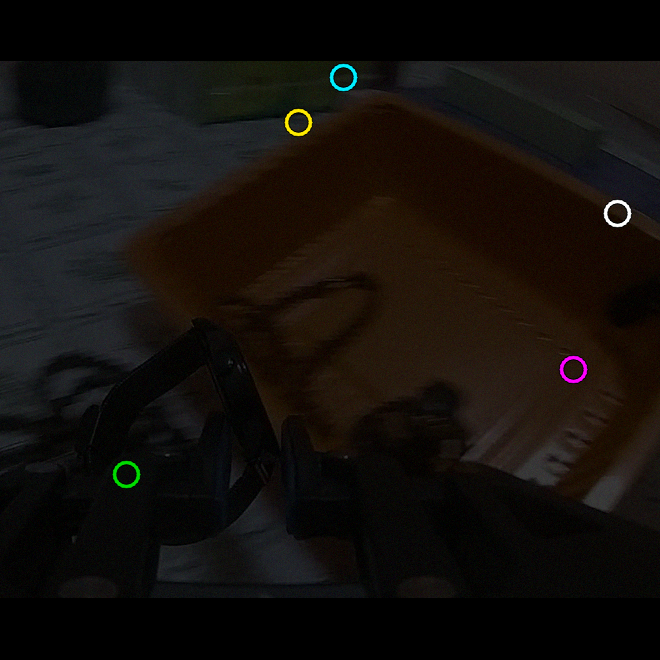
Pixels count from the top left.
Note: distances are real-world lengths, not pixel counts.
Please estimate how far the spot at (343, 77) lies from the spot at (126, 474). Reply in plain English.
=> I get 67.2 centimeters.
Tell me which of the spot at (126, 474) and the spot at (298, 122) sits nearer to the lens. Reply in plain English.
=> The spot at (126, 474) is closer.
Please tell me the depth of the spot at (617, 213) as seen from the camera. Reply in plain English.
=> 26.0 centimeters from the camera.
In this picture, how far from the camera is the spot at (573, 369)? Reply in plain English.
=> Around 27.9 centimeters.
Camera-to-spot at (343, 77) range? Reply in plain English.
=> It's about 66.8 centimeters away.
